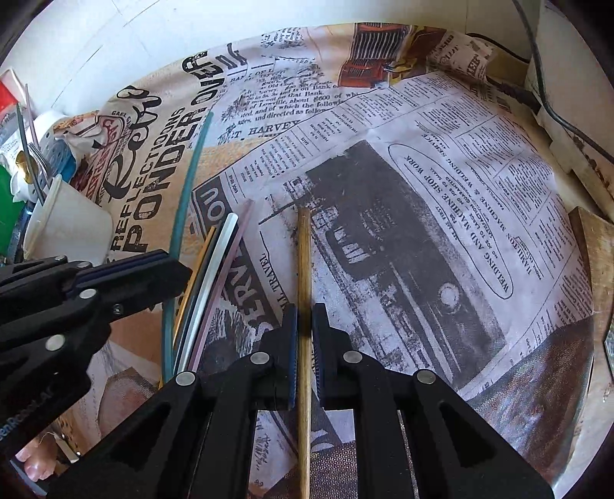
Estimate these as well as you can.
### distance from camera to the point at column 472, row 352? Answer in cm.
9.9 cm from the camera.

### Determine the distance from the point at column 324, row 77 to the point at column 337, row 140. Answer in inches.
Roughly 4.5 in.

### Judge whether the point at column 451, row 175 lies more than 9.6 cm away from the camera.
yes

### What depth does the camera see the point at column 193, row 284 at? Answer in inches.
I'd say 5.9 in.

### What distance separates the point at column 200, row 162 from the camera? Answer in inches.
It's 7.7 in away.

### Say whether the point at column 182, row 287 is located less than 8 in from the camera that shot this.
yes

